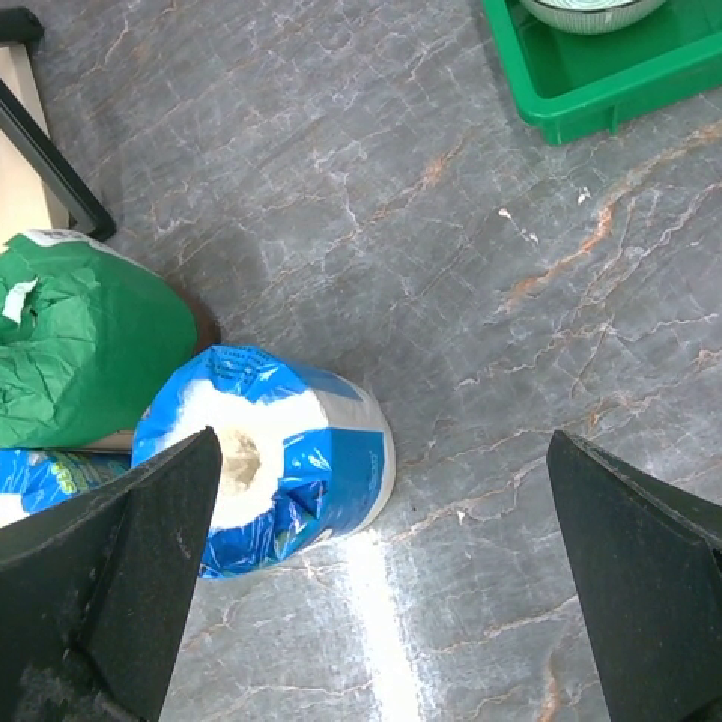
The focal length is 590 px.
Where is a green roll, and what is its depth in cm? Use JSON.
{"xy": [69, 339], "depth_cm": 30.1}
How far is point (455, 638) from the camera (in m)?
0.34
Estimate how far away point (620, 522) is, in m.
0.10
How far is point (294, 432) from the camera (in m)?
0.27
